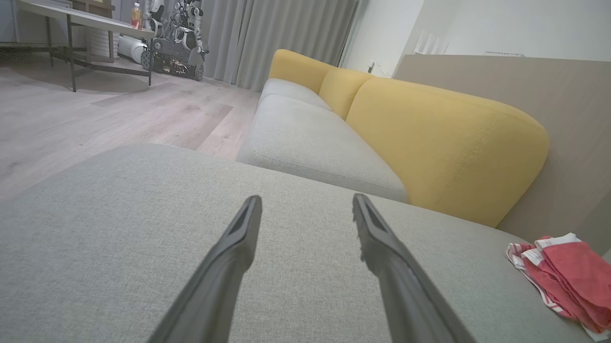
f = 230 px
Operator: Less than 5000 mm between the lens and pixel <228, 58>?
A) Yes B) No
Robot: A
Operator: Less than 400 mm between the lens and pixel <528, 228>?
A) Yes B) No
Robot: B
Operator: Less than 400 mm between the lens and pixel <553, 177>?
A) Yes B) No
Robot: B
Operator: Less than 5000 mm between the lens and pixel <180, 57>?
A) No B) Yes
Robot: B
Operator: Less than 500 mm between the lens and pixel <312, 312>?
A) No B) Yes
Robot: B
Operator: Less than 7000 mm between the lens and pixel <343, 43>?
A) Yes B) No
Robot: A
